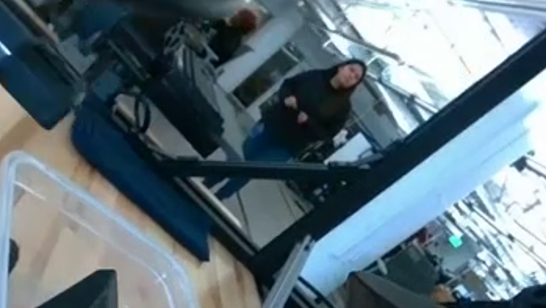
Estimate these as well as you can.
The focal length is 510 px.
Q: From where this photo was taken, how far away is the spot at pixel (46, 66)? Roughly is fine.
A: 215 mm
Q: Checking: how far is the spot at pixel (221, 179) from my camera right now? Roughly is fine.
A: 572 mm
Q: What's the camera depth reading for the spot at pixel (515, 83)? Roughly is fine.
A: 527 mm
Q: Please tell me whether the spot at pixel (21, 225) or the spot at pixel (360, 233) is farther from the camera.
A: the spot at pixel (360, 233)
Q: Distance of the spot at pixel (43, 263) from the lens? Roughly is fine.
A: 283 mm
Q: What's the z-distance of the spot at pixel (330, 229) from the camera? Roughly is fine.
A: 580 mm
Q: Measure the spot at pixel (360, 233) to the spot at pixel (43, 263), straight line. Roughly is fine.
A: 1828 mm
